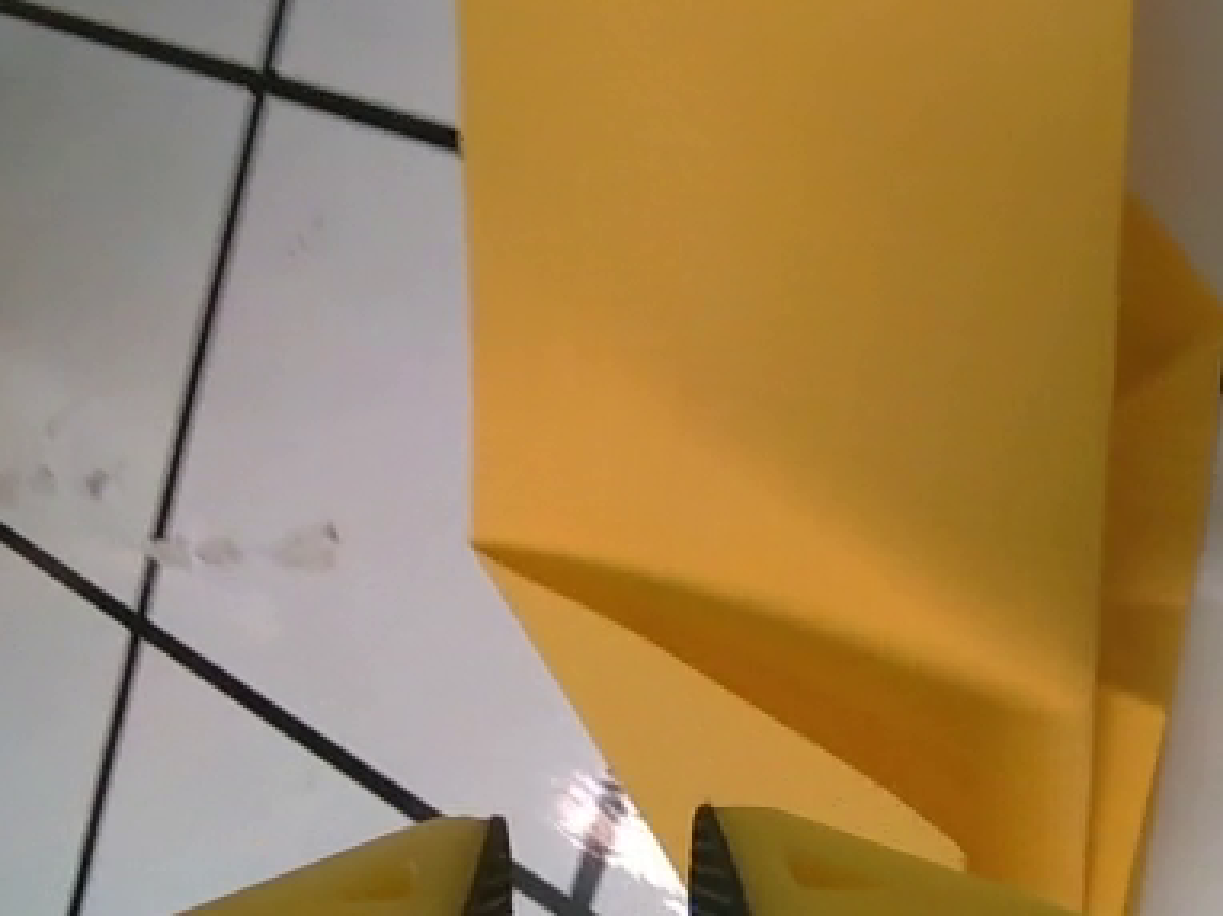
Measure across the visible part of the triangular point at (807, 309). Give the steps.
True size: about 9.7 cm
Opposite edges: (471, 320), (1214, 296)
Size in pixels = sqrt((1214 - 471)^2 + (320 - 296)^2) = 743 px
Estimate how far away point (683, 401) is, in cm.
16.4
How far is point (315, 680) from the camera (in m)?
0.209
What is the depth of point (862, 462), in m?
0.149
